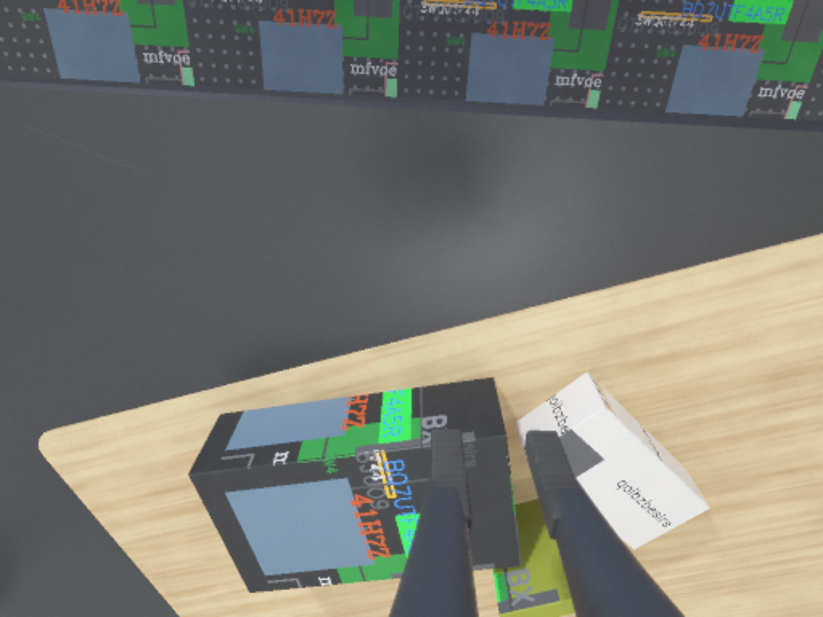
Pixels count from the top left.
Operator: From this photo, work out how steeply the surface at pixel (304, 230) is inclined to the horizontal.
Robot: 0°
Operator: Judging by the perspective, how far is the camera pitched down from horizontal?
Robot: 62°
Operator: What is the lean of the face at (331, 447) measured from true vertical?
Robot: 0°
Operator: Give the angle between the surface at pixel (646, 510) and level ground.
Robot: 0°
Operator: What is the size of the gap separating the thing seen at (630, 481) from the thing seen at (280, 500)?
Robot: 9 millimetres
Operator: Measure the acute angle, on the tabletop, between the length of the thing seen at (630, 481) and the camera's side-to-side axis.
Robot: 45°
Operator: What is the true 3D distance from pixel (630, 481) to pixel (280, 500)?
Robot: 178 millimetres
